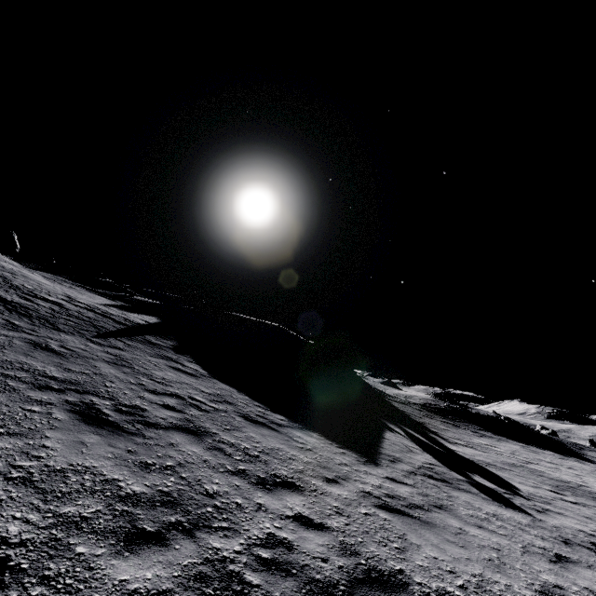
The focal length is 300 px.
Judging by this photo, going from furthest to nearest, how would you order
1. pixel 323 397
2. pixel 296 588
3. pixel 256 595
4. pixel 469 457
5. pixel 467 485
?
pixel 323 397 > pixel 469 457 > pixel 467 485 > pixel 296 588 > pixel 256 595

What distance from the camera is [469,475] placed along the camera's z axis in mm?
10773

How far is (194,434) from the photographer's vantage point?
239 inches

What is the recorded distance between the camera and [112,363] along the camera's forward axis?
870cm

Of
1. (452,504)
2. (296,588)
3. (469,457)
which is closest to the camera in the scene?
(296,588)

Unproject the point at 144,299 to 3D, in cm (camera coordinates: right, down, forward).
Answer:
(-1994, 18, 3878)

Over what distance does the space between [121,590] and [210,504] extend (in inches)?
64.5

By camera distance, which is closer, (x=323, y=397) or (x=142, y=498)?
(x=142, y=498)

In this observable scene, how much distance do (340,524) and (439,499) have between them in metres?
3.98

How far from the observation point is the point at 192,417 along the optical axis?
6.93 metres

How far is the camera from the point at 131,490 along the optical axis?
3.76 m

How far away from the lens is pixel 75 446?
4.23 metres

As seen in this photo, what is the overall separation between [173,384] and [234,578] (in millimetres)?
6767

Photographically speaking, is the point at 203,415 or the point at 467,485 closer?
the point at 203,415

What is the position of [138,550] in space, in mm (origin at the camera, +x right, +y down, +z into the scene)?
(-1576, 2496, 2941)

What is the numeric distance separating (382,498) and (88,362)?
26.2 ft

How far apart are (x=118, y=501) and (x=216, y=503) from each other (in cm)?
125

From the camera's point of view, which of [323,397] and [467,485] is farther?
[323,397]

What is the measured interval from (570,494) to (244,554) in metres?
16.6

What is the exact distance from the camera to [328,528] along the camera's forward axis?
443 centimetres

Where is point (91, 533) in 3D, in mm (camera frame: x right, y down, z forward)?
(-2041, 2327, 2949)

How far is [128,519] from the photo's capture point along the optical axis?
329cm

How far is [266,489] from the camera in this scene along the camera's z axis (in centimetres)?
498
